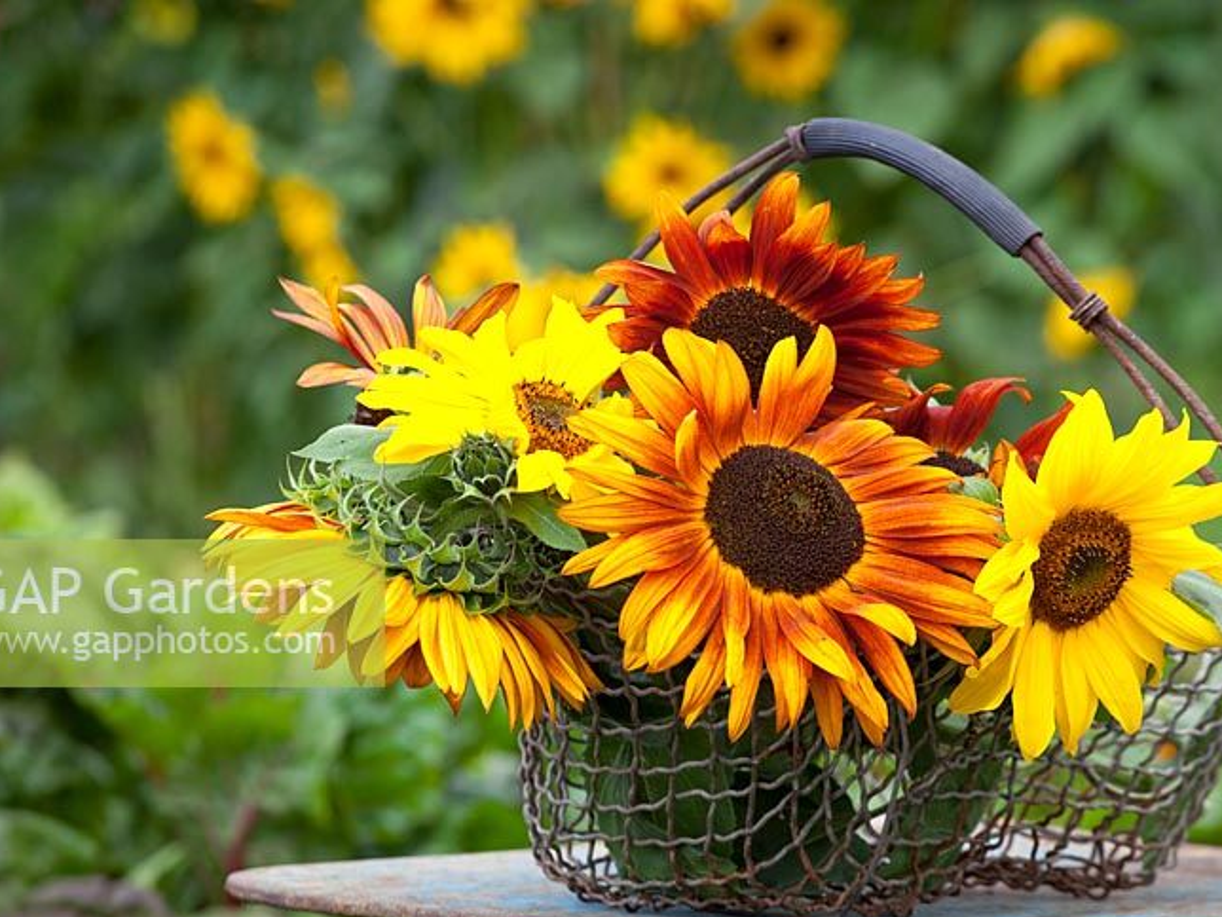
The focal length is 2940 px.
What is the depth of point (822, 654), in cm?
118.3
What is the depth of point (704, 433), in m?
1.221
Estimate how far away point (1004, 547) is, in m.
1.201
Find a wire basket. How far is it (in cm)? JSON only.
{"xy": [925, 758], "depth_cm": 129.5}
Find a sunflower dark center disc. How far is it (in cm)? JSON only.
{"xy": [782, 521], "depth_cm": 121.3}
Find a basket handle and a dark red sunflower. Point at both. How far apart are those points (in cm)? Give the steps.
Basket handle: pixel (1014, 243), depth ≈ 135.1 cm
Dark red sunflower: pixel (777, 295), depth ≈ 129.4 cm
Offset across the image ≈ 11.4 cm
Depth offset = 135.1 - 129.4 = 5.7 cm
Total distance = √(offset across the image² + depth offset²) = √(11.4² + 5.7²) = 12.7 cm
